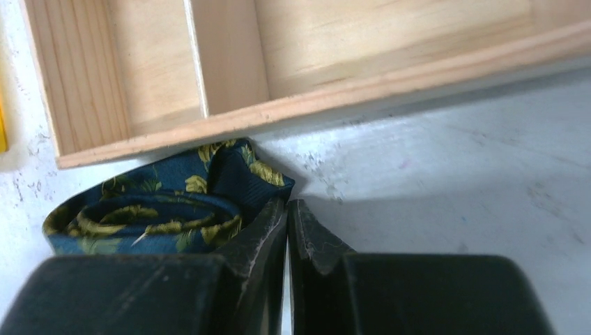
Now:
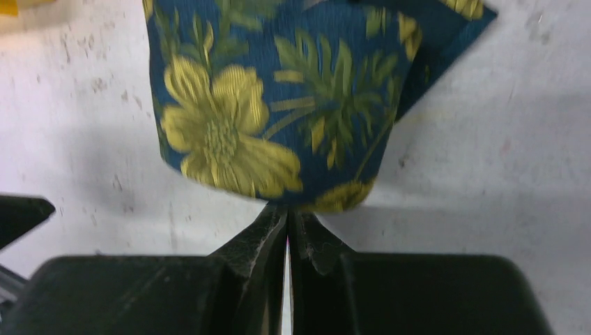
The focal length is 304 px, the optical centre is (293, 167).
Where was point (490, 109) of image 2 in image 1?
hidden
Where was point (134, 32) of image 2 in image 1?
[72, 180]
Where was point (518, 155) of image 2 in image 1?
hidden
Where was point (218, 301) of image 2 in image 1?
on the gripper
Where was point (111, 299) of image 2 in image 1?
on the gripper
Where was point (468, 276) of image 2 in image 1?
on the gripper
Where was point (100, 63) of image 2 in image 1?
[47, 203]
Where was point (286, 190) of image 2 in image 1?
moved
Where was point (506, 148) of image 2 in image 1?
hidden
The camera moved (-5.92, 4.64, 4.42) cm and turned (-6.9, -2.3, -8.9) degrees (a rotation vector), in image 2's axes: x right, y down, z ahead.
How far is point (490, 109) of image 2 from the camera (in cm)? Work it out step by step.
Match in image 1: hidden, so can't triangulate
Estimated depth: about 11.2 cm
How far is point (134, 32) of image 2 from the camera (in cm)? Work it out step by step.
Match in image 1: (72, 180)
Lens distortion: small
Corrected for the turn = (72, 180) rotated by (6.9, 2.3, 8.9) degrees = (92, 111)
Disparity in y = 111 - 32 = 79 px
Pixels from centre = 111 - 167 = -56 px
Depth = (focal length * move down - pixels from centre * move ahead) / disparity = (304 * 4.64 - (-56) * 4.42) / 79 = (1410.56 - (-247.52)) / 79 = 1658.08 / 79 = 21.0 cm
